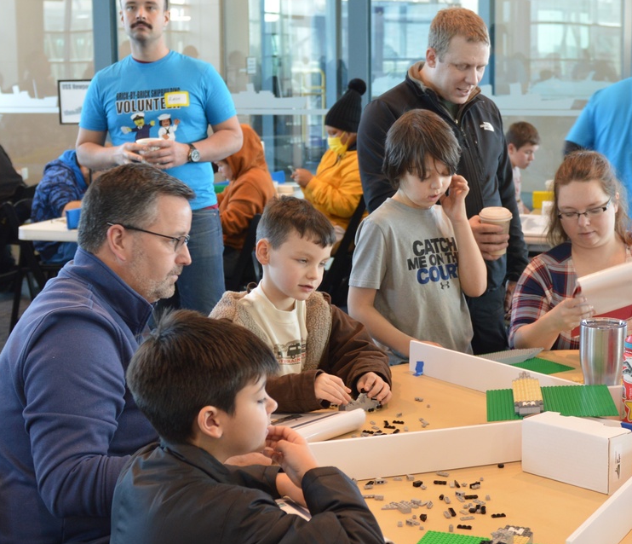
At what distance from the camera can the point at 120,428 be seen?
1.63 metres

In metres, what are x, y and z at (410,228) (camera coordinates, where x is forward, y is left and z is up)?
(2.53, -0.26, 0.12)

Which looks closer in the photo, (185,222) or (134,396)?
(134,396)

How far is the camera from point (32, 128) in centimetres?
743

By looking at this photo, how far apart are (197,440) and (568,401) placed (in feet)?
2.71

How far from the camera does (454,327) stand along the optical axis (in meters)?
2.56

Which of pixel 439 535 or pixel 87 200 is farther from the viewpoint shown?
pixel 87 200

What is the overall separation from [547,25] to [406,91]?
3.76m

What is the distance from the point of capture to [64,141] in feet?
24.4

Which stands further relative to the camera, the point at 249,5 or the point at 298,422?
the point at 249,5

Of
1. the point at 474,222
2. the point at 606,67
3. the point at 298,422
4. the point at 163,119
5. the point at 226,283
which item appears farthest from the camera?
the point at 606,67

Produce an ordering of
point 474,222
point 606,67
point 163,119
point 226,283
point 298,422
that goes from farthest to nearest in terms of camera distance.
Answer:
point 606,67
point 226,283
point 163,119
point 474,222
point 298,422

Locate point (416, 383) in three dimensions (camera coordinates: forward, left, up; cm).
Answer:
(218, -24, -26)

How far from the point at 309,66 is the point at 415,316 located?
484 centimetres

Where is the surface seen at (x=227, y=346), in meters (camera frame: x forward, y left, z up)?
(1.34, 0.13, -0.11)

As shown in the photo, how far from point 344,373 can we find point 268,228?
1.30 feet

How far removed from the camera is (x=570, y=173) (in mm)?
2492

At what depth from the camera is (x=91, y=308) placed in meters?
1.61

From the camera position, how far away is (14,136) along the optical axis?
24.5 feet

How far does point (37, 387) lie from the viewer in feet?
4.92

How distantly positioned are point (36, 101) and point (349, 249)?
12.1 ft

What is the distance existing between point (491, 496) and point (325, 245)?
0.83m

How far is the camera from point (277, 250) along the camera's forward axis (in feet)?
7.17
